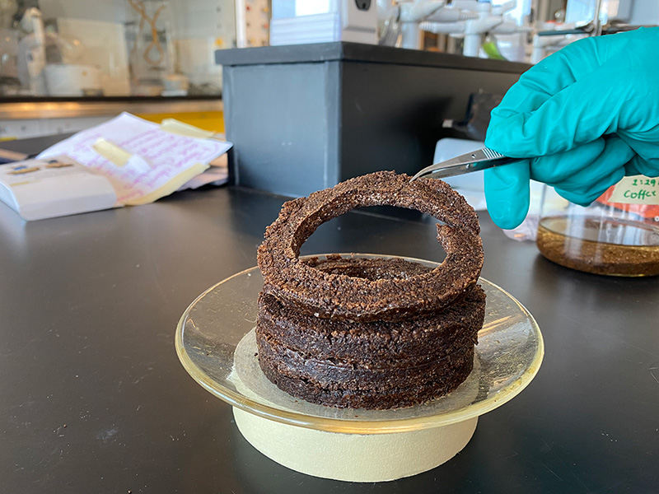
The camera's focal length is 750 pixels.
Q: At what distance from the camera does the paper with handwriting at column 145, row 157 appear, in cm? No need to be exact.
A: 79 centimeters.
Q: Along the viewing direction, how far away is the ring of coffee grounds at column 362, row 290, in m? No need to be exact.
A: 0.28 meters.
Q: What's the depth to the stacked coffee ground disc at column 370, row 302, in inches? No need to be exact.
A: 11 inches.
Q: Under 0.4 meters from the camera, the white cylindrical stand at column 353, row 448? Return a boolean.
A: True
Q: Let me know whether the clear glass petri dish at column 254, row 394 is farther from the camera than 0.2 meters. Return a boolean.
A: True
